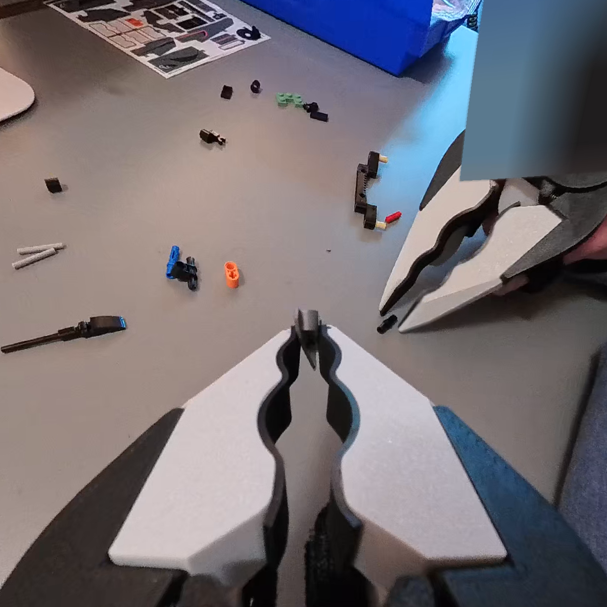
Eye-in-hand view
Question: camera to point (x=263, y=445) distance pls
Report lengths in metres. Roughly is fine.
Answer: That's 0.08 metres.

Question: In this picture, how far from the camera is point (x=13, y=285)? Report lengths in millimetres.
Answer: 233 millimetres, roughly.

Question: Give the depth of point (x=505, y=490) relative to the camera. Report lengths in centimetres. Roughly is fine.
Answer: Roughly 7 centimetres.

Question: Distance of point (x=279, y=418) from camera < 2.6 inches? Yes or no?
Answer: no

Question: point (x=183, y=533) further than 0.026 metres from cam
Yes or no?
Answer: yes

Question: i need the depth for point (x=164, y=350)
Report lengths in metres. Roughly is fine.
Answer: About 0.22 metres from the camera.

